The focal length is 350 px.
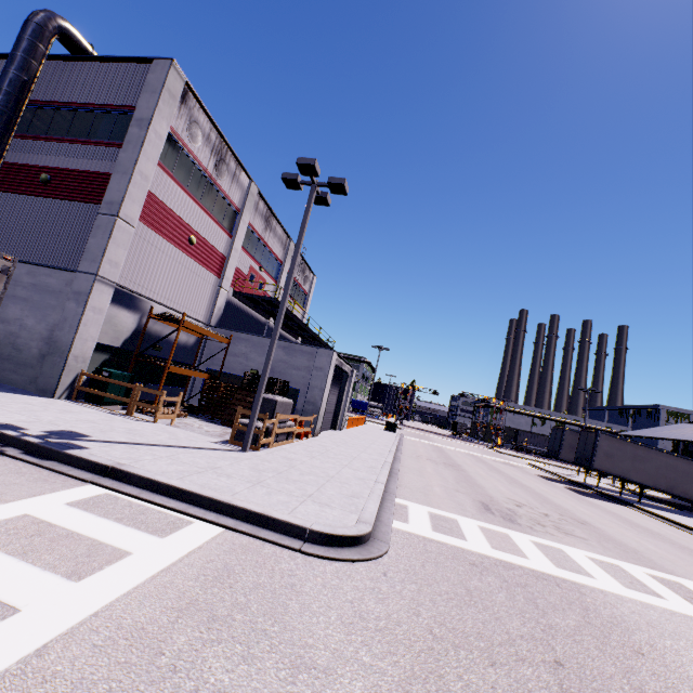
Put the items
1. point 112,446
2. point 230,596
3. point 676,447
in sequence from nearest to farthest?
point 230,596
point 112,446
point 676,447

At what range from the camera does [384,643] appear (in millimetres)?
4012

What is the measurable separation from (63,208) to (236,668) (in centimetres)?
1821

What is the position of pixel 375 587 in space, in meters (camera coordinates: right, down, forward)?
(0.43, 3.62, 5.21)

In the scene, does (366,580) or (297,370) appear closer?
(366,580)

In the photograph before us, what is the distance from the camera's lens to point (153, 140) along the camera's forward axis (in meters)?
14.8

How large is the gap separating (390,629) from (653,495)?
147 feet

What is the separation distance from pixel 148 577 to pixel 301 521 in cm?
269

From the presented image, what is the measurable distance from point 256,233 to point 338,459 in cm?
1790

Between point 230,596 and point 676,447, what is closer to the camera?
point 230,596

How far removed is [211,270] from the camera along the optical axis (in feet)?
68.1

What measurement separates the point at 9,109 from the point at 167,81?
633cm

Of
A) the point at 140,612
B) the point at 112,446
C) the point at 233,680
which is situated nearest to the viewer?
the point at 233,680

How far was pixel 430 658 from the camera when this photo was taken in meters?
3.93

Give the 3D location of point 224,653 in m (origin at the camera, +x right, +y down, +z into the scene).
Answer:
(-1.18, 2.96, 3.35)

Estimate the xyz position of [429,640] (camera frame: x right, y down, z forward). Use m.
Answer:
(1.02, 3.61, 4.25)

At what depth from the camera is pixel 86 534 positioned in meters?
4.85

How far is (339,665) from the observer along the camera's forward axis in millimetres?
3527

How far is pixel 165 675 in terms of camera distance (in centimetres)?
297

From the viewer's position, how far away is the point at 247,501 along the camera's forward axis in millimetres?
6727

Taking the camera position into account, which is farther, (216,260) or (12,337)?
(216,260)

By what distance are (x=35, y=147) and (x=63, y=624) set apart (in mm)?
20472

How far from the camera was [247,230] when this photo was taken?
23.9m
